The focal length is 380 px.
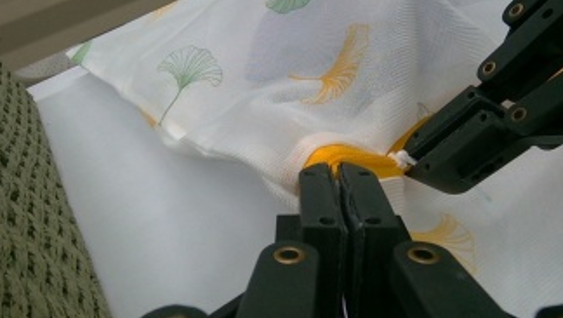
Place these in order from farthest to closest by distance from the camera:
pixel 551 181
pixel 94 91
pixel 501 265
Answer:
pixel 94 91, pixel 551 181, pixel 501 265

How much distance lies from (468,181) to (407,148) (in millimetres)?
26

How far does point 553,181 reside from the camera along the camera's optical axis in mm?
192

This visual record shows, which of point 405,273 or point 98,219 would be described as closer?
point 405,273

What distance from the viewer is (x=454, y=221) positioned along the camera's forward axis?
188 millimetres

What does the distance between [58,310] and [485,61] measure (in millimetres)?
190

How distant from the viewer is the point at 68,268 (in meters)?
0.19

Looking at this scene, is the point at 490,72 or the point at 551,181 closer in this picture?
the point at 490,72

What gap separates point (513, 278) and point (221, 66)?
21.2 centimetres

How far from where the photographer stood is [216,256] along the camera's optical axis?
0.677 feet

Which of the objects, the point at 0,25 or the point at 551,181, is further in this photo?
the point at 0,25

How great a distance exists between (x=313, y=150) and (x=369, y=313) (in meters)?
0.09

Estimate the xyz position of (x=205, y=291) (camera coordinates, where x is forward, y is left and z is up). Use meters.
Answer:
(0.193, 0.039, -0.068)

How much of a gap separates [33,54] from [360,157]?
1438 millimetres

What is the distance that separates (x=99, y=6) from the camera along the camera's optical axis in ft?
4.32

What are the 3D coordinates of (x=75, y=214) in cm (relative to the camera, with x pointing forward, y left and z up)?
(25.7, 13.9, -3.8)

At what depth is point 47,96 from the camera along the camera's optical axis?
39.1 centimetres

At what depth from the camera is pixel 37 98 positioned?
394 millimetres

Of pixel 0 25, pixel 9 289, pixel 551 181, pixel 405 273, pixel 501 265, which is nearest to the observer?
pixel 405 273

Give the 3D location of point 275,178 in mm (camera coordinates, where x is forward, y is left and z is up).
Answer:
(167, 3, -9)

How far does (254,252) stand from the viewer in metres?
0.20

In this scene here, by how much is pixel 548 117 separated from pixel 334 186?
0.07m

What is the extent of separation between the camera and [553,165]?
0.20m
